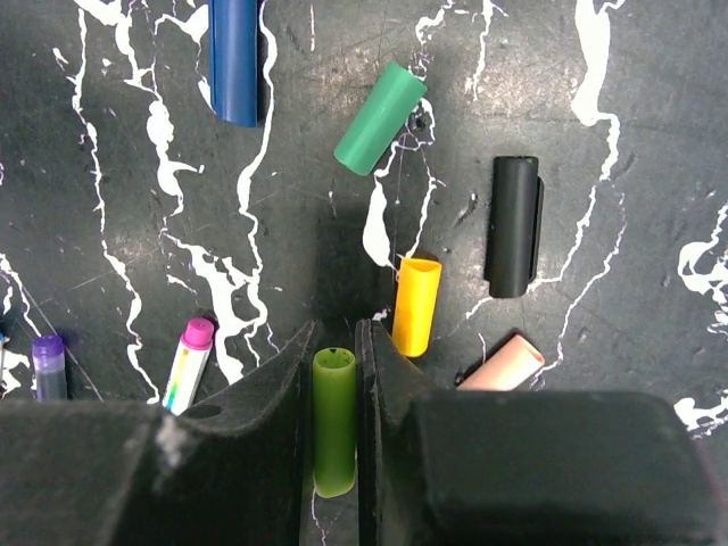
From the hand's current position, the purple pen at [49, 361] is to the left.
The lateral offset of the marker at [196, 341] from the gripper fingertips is 50 millimeters left.
